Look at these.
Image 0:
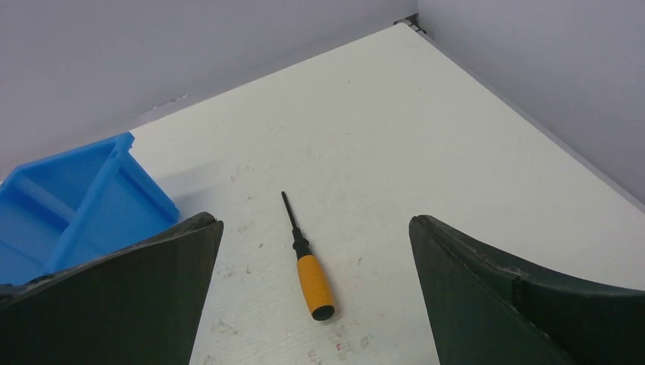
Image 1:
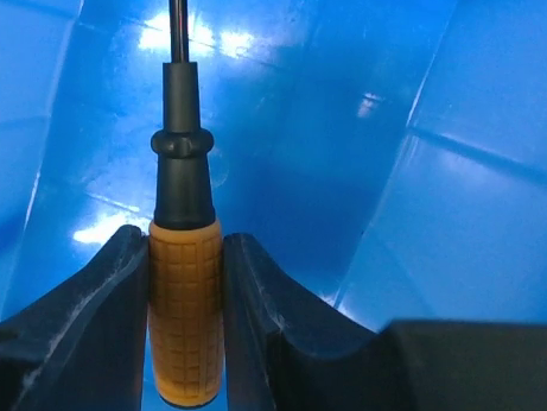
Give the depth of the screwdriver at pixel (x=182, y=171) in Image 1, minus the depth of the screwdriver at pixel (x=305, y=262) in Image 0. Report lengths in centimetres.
-16.8 centimetres.

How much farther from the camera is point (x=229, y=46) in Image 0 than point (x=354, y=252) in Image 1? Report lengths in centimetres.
37.7 centimetres.

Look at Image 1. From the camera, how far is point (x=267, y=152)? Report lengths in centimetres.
18.9 centimetres.

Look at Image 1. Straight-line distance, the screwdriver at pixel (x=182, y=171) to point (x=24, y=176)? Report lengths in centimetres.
9.7 centimetres.

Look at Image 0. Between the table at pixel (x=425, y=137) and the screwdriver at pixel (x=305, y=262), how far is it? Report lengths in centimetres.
19.9 centimetres.

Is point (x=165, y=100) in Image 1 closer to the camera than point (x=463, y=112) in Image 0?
Yes.

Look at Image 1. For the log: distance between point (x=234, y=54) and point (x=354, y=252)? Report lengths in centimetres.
8.5 centimetres.

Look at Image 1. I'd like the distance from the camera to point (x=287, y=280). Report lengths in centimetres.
10.1 centimetres.

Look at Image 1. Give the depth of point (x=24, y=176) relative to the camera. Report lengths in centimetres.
18.4 centimetres.

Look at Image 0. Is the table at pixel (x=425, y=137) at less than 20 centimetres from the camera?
No.

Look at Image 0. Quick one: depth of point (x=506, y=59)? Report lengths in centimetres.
39.3 centimetres.

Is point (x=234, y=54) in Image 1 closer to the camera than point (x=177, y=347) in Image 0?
No.

